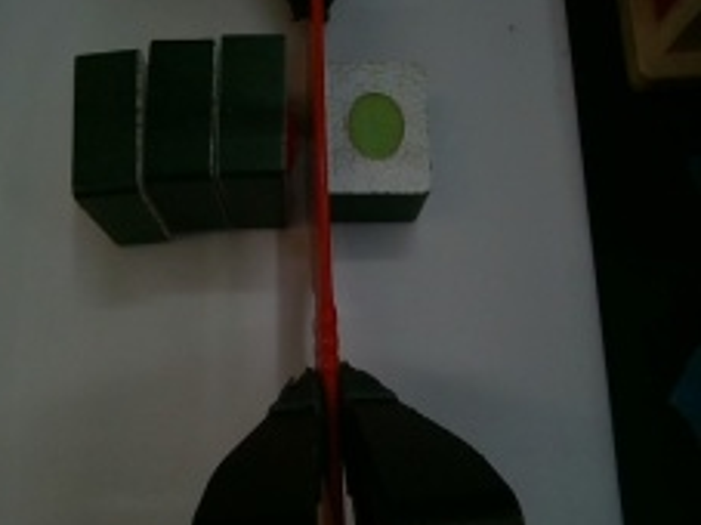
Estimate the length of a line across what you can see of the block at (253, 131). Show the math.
True size ≈ 1.9 cm
Edge pixels: (220, 131), (285, 131)
Size in pixels = 285 - 220 = 65 px
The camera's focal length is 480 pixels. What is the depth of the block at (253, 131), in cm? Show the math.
Distance from the camera = focal length × true size / size in pixels = 480 × 1.9 / 65 = 14.0 cm
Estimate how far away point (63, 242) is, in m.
0.185
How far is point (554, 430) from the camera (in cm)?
17.5
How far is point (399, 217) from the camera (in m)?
0.179
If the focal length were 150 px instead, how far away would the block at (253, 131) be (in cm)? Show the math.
Distance from the camera = focal length × true size / size in pixels = 150 × 1.9 / 65 = 4.4 cm
